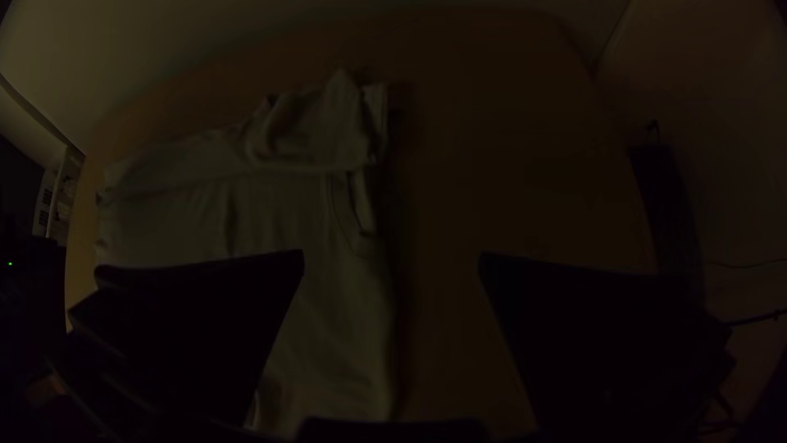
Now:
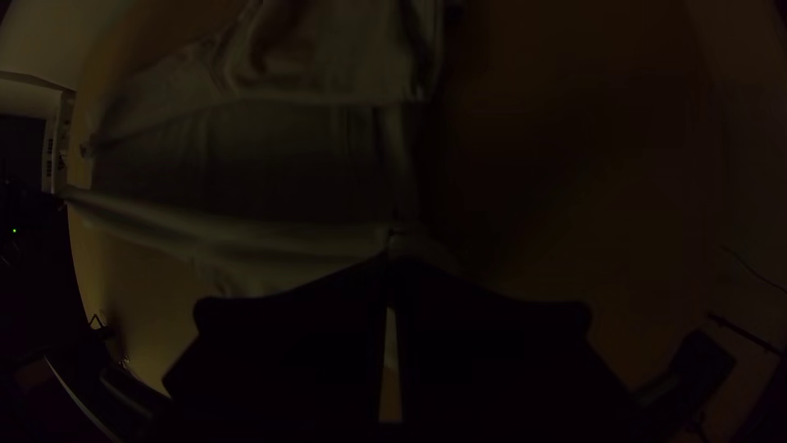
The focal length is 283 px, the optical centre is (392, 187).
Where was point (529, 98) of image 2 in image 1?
[446, 160]
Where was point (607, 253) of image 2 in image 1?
[524, 254]
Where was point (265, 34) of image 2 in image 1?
[276, 127]
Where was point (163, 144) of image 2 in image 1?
[187, 200]
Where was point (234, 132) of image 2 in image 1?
[251, 192]
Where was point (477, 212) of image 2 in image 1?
[417, 234]
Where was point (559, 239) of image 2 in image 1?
[480, 248]
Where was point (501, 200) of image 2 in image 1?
[432, 226]
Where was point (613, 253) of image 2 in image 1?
[530, 253]
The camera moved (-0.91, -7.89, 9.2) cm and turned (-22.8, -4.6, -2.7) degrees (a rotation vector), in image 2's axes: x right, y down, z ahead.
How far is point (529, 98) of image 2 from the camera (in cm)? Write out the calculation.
In image 1: (446, 160)
Lens distortion: too large to triangulate
Estimated depth ≈ 17.5 cm
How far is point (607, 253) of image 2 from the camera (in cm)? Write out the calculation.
In image 1: (524, 254)
Lens distortion: too large to triangulate
Estimated depth ≈ 16.4 cm
